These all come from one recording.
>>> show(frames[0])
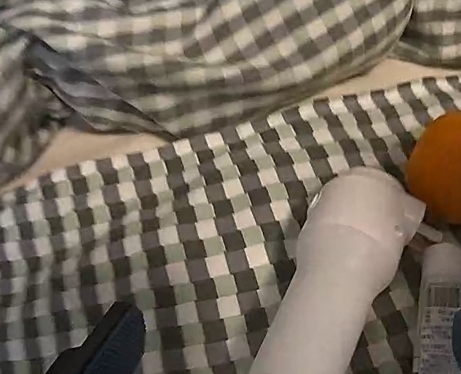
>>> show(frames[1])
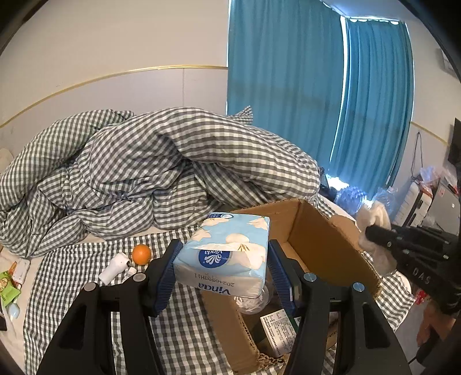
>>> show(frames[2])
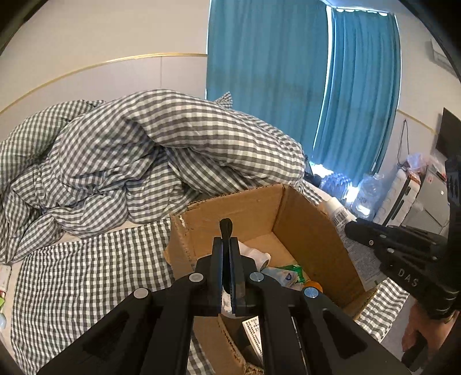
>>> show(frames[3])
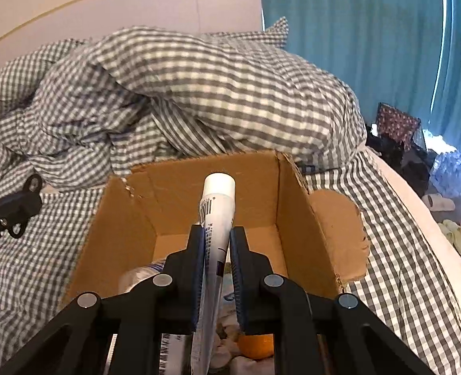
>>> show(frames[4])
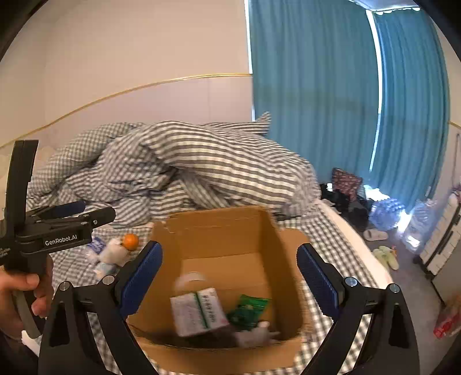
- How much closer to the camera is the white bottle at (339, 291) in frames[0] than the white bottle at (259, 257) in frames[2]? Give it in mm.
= 196
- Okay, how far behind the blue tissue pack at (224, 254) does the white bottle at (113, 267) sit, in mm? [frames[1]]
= 266
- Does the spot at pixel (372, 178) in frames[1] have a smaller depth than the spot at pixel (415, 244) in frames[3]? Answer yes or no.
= No.
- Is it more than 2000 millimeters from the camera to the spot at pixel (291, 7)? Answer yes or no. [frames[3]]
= No.
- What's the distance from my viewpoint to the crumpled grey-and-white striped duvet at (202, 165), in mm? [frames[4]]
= 394
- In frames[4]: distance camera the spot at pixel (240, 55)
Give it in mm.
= 1048
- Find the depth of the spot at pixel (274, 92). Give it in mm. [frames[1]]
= 1365
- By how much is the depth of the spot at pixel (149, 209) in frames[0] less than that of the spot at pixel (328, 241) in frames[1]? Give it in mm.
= 113
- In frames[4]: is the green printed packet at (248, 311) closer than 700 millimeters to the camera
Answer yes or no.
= Yes.
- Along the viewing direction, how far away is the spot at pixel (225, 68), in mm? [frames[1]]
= 1075
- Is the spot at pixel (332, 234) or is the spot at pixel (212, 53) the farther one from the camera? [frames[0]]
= spot at pixel (212, 53)
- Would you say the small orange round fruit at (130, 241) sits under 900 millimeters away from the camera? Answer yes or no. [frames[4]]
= Yes.
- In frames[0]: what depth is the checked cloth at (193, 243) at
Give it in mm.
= 197
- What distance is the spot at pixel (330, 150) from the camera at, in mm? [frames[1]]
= 2022
